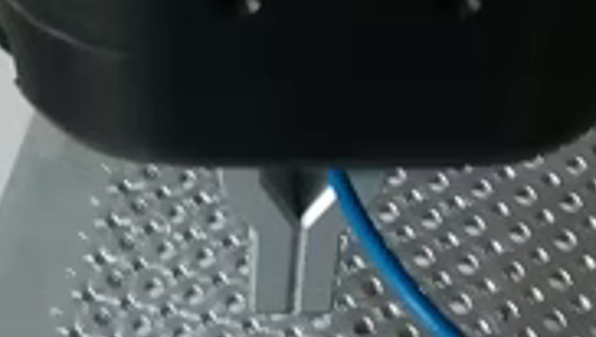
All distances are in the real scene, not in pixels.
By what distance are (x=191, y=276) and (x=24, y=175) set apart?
0.107 meters

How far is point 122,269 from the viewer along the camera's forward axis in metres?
0.469

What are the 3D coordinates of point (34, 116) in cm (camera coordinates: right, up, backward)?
(-13.9, 2.8, -51.8)

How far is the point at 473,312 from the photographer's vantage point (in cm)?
44.7

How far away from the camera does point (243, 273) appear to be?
1.519 feet

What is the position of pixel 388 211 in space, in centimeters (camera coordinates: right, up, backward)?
(4.3, -2.0, -47.6)

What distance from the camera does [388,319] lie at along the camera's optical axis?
0.448m

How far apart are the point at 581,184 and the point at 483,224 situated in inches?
1.94

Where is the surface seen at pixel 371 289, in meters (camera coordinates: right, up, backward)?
(0.034, -0.056, -0.459)

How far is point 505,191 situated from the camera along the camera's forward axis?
476 millimetres

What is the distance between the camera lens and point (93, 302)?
461 mm

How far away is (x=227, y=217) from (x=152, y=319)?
2.45 inches

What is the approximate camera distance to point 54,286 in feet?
1.531

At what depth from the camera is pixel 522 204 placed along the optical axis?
47.2 centimetres

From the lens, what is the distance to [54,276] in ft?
1.540
